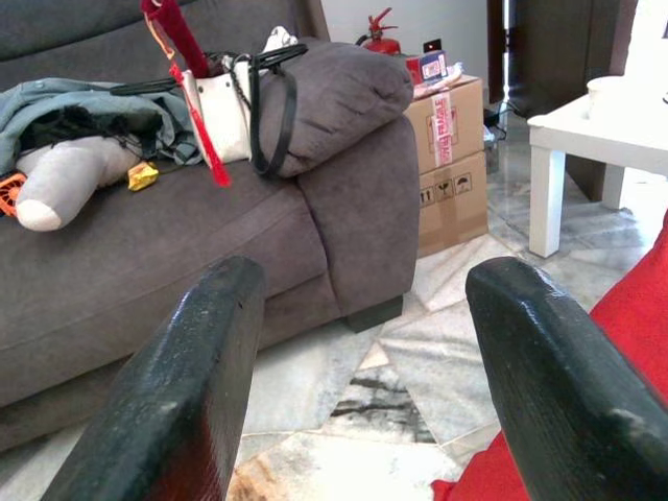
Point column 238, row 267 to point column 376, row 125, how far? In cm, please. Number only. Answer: 65.6
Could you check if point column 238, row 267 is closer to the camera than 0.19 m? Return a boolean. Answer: true
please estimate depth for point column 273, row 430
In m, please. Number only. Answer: 0.834
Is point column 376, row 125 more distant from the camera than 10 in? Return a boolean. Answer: true
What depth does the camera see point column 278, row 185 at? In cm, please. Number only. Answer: 74.8
